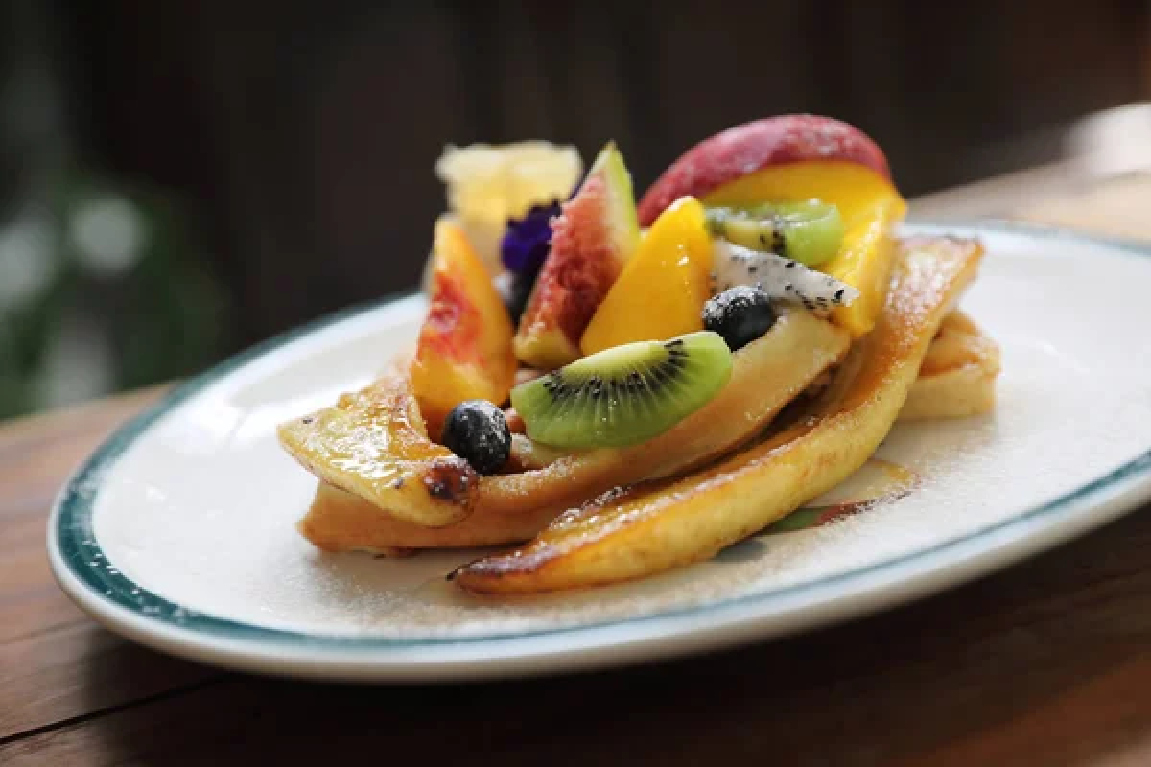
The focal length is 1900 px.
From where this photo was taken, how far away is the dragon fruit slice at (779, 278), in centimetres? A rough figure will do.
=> Roughly 42 centimetres
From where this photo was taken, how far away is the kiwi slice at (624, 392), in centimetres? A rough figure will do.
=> Roughly 40 centimetres
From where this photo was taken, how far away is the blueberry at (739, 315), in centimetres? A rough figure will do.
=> Roughly 41 centimetres
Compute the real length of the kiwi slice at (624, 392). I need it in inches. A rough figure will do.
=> Roughly 2 inches
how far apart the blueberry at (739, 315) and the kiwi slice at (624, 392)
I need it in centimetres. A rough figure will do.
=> Roughly 3 centimetres
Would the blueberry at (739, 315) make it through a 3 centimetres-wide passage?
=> Yes
